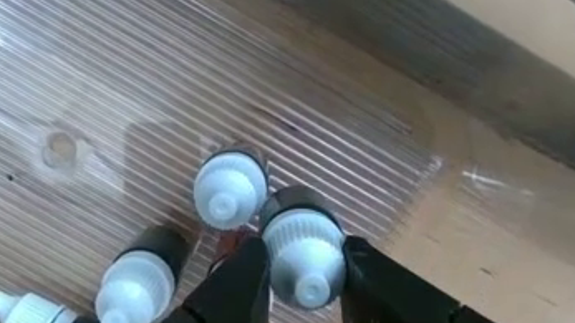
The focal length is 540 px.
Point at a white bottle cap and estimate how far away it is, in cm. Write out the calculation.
Position in the image: (232, 176)
Opposite edges: (230, 153), (230, 229)
Size in pixels = 229 − 153 = 76 px
Physical size ≈ 2.0 cm
Distance = focal length × physical size / size in pixels = 540 × 2.0 / 76 = 14.2 cm
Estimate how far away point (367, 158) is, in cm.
16.3
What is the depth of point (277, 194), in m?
0.159
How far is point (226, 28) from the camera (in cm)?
15.9
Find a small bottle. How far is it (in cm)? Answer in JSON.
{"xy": [140, 280], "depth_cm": 14.3}
